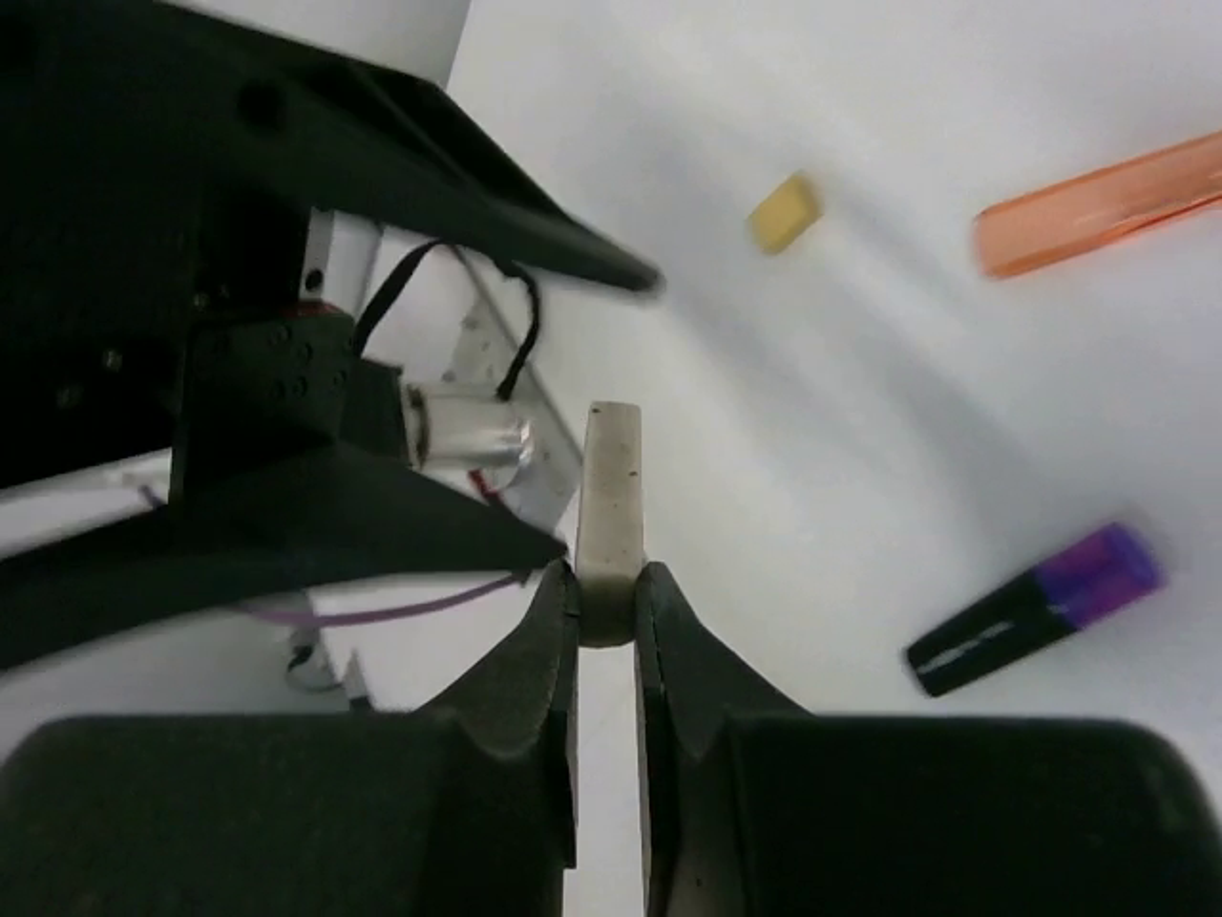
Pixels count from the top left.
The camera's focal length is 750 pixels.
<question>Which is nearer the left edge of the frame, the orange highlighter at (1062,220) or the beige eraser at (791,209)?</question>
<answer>the beige eraser</answer>
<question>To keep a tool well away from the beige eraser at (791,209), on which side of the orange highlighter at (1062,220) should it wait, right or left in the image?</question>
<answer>right</answer>
